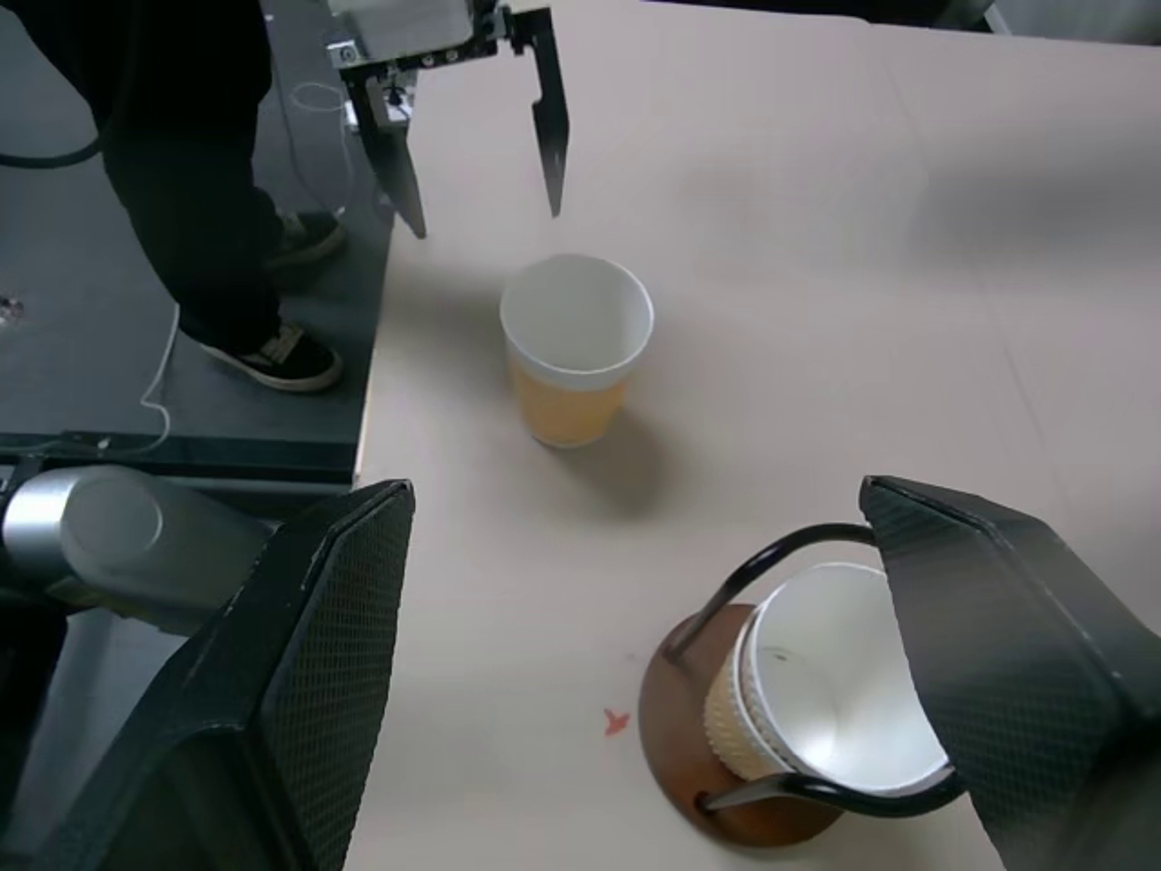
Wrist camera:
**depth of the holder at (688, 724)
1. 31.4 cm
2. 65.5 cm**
1

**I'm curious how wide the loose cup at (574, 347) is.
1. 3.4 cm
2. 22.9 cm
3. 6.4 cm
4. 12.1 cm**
3

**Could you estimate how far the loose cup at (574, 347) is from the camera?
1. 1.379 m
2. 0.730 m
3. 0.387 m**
3

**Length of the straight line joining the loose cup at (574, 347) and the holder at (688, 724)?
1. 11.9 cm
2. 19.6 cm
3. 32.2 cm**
2

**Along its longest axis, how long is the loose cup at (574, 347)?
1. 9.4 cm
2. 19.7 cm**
1

